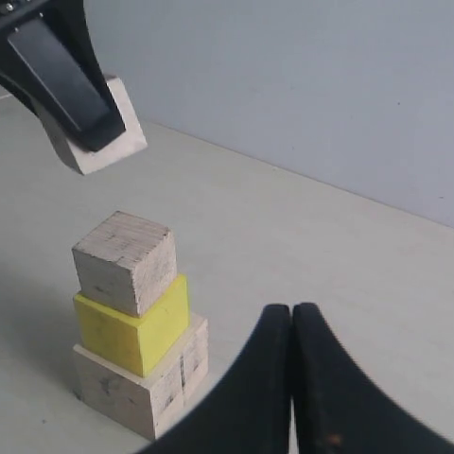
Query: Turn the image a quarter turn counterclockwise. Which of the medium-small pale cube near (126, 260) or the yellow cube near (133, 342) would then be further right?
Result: the yellow cube
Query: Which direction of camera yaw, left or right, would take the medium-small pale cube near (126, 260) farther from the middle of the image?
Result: right
